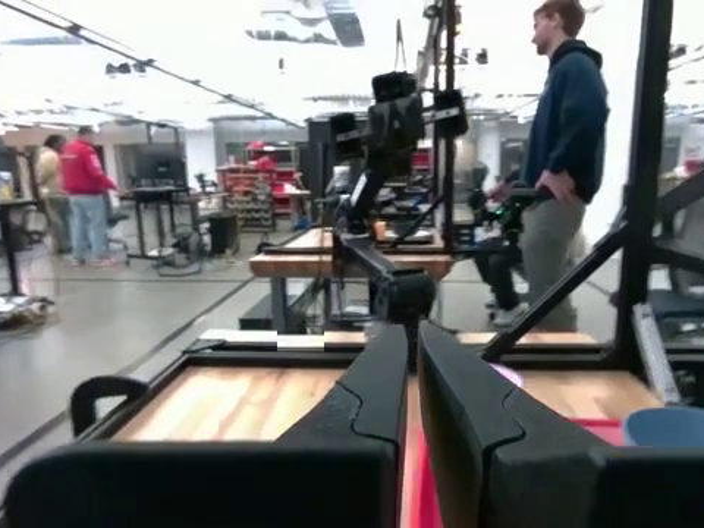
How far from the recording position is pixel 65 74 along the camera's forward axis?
16.464 ft

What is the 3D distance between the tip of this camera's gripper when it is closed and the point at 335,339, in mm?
822

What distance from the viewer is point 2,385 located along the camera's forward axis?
9.054ft

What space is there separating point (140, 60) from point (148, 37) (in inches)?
11.25

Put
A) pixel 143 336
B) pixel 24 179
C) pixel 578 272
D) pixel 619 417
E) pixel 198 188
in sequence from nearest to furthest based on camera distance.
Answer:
1. pixel 619 417
2. pixel 578 272
3. pixel 143 336
4. pixel 24 179
5. pixel 198 188

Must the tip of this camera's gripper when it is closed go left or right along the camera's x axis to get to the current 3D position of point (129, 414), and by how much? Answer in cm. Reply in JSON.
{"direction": "left", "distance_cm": 31.2}

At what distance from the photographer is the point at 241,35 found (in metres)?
5.20

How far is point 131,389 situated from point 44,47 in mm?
5502

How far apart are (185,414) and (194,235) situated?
5.34m

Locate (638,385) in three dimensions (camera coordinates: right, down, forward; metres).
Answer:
(0.433, 0.183, 0.690)

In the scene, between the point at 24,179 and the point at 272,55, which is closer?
the point at 24,179

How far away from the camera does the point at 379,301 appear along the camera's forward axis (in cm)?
78.3

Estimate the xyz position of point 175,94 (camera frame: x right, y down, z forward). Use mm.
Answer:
(-1949, -1874, 5346)

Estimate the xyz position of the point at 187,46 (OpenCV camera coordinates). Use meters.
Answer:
(-1.752, -2.321, 5.139)

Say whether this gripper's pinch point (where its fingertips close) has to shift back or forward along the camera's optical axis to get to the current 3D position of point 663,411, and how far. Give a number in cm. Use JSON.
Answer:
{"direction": "forward", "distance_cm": 35.6}

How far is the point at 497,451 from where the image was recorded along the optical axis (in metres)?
0.06

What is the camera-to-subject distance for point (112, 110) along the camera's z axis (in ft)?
17.23

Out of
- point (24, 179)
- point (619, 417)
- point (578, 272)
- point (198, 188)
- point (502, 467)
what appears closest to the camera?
point (502, 467)

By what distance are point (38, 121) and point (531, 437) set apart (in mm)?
6213

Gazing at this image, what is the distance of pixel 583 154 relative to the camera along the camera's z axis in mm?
1568

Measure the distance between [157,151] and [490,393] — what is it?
5.89 m

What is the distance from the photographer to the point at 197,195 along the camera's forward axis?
5.57 meters

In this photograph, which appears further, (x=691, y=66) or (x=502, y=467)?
(x=691, y=66)

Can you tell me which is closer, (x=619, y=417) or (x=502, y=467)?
(x=502, y=467)

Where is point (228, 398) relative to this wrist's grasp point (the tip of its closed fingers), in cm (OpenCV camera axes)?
(-19.6, 17.6, 59.2)

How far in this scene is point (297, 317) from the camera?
2.28 m

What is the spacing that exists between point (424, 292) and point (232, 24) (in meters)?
5.19
